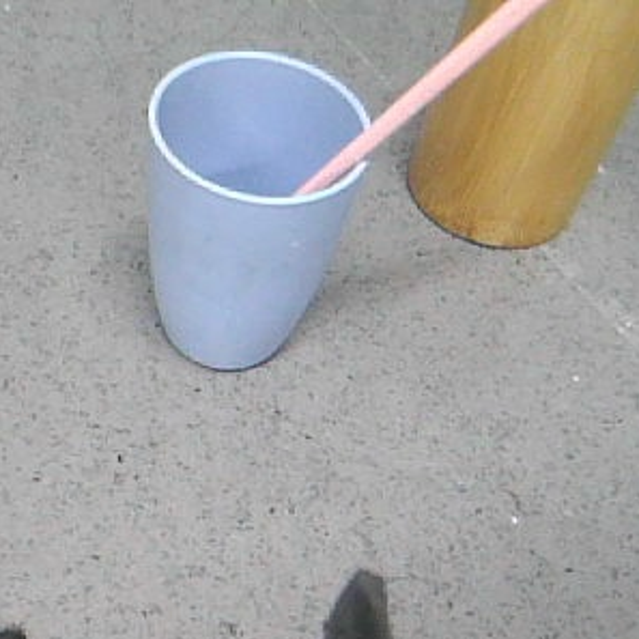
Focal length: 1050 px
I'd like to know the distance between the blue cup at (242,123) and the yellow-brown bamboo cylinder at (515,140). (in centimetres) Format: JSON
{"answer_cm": 12.5}
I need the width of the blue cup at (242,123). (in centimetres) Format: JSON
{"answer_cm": 7.0}
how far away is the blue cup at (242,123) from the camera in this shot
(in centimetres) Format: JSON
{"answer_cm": 40.5}
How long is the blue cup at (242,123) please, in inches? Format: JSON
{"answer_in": 4.6}
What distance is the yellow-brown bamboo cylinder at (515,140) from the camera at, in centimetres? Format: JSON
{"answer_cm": 44.8}
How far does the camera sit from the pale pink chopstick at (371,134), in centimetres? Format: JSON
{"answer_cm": 35.2}
